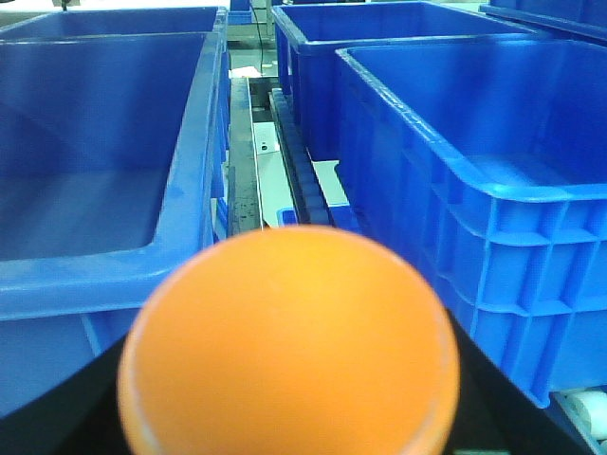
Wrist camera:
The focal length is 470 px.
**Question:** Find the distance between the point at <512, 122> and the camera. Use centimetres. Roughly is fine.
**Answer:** 68 centimetres

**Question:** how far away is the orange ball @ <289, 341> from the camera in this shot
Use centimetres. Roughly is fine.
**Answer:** 8 centimetres

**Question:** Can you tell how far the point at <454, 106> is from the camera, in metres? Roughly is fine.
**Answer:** 0.65 metres

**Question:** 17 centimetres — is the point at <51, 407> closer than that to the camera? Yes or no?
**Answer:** Yes

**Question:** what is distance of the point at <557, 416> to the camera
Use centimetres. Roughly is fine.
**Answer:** 35 centimetres

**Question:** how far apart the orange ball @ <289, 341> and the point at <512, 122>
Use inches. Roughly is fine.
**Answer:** 27 inches

